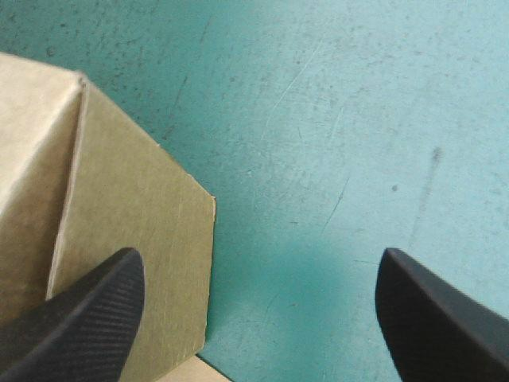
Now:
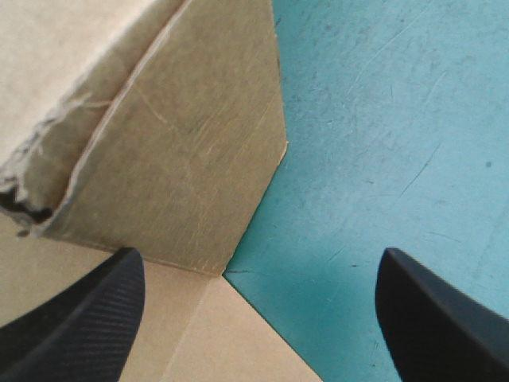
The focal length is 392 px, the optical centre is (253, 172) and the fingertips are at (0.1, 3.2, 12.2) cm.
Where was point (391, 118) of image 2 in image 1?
[303, 159]
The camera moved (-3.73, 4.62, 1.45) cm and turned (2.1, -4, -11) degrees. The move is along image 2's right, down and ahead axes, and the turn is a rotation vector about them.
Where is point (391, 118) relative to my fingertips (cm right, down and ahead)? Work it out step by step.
Same point in image 1: (303, 159)
Lens distortion: small
Corrected for the turn = (303, 159) rotated by (-2.1, 4, 11) degrees = (331, 186)
Parallax in y = 186 − 118 = 68 px
Pixels from centre = 186 − 172 = 14 px
Depth = (focal length × move down − pixels from centre × move ahead) / parallax = (392 × 4.62 − 14 × 1.45) / 68 = (1811.04 − 20.3) / 68 = 1790.74 / 68 = 26.3 cm
Right of the camera = (x − centre x) × depth / focal length = (391 − 253) × 26.3 / 392 = 9.3 cm
Down from the camera = (y − centre y) × depth / focal length = (118 − 172) × 26.3 / 392 = -3.6 cm
From the fingertips = (right, down, depth) − fingertips = (9.3, -3.6, 26.3) − (0.1, 3.2, 12.2) = (9.2, -6.8, 14.1) cm
Between the fingers? no
